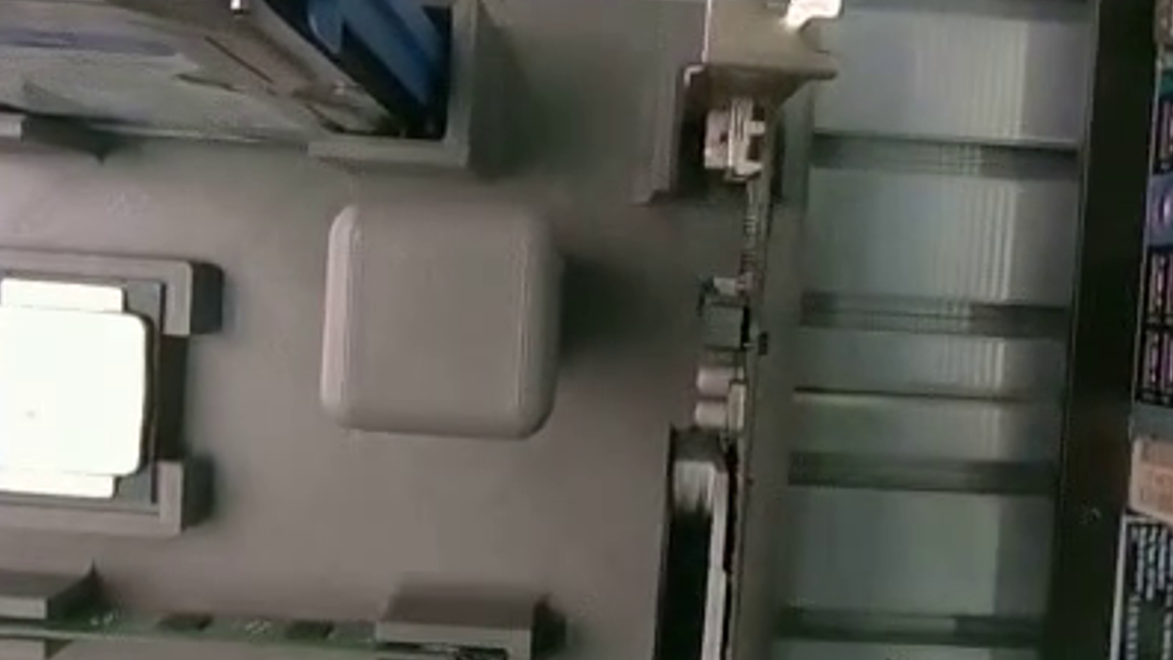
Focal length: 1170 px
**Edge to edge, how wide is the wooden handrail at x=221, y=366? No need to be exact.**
can't see any wooden handrail

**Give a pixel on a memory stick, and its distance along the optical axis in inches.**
x=179, y=625, 11 inches

